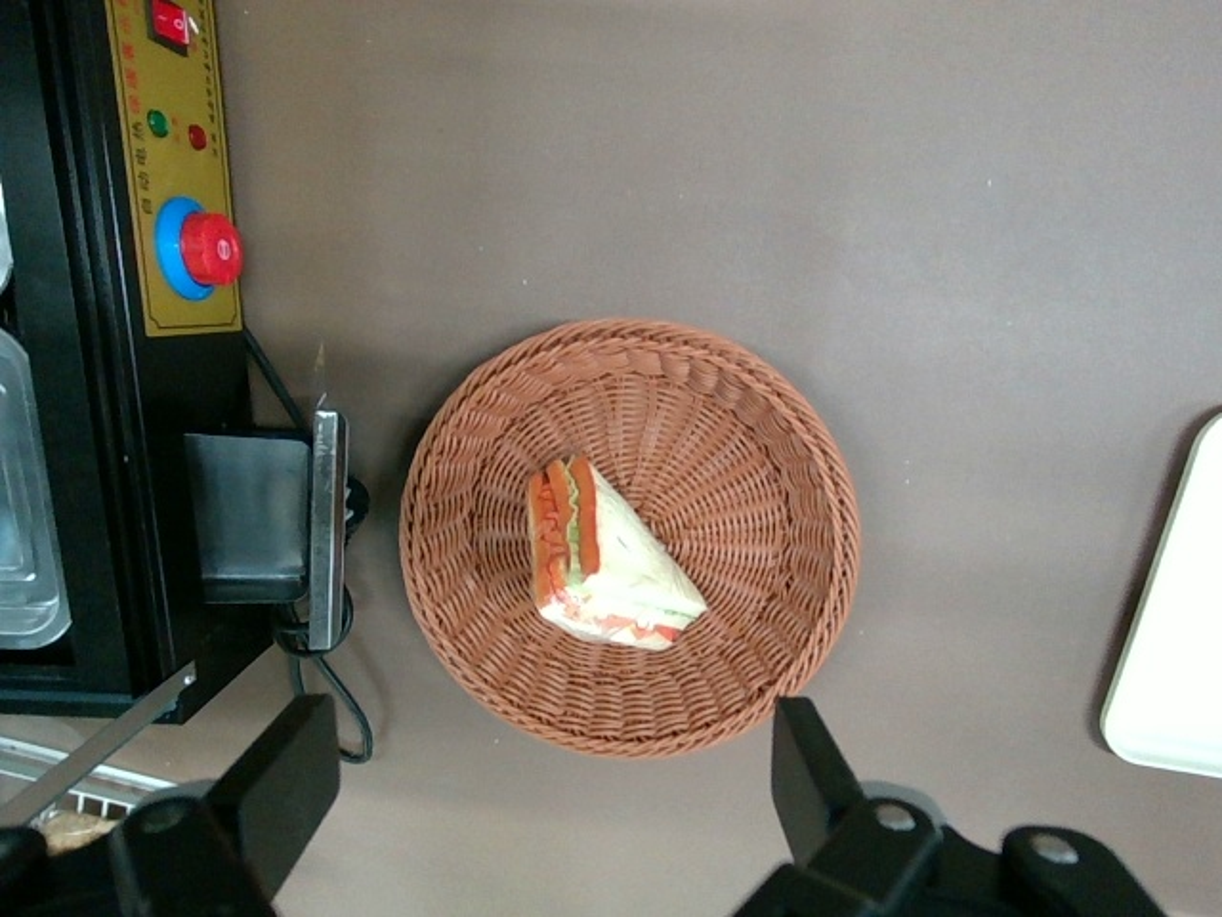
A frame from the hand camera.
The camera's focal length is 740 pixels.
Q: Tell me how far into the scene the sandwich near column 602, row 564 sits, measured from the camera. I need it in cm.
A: ~39.8 centimeters.
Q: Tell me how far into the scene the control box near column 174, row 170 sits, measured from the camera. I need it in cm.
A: ~41.9 centimeters.
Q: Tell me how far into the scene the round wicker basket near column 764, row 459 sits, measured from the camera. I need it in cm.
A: ~49.6 centimeters.
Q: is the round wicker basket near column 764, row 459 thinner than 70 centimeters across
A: Yes.
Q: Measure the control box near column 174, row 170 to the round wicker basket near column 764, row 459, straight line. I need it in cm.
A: ~39.5 centimeters.
